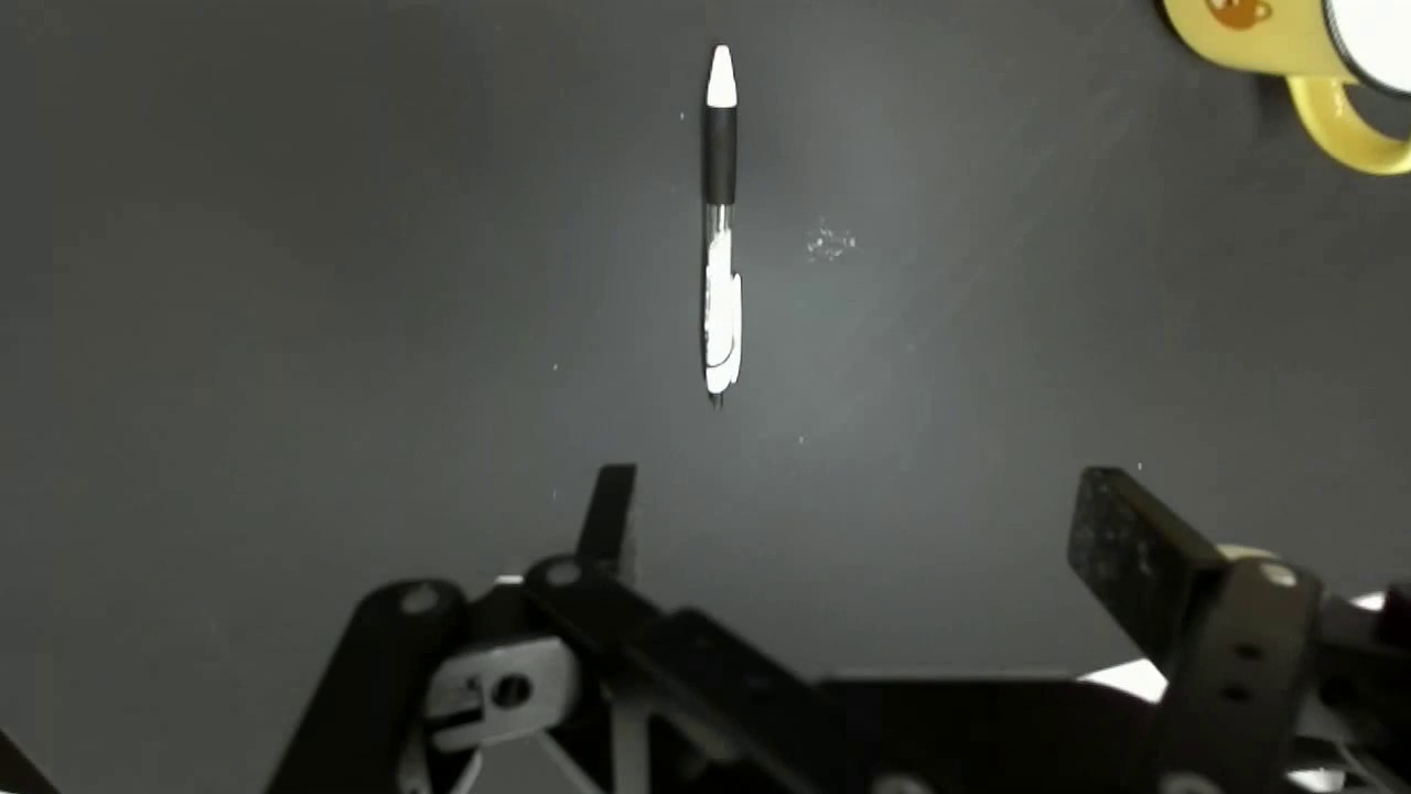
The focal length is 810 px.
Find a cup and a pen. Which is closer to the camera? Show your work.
Cup: pixel (1325, 42), depth ≈ 23.1 cm
Pen: pixel (722, 282), depth ≈ 32.2 cm
Depths: 23.1 < 32.2
Closer: cup
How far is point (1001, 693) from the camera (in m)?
0.09
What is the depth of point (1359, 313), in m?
0.37
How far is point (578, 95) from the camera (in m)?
0.29
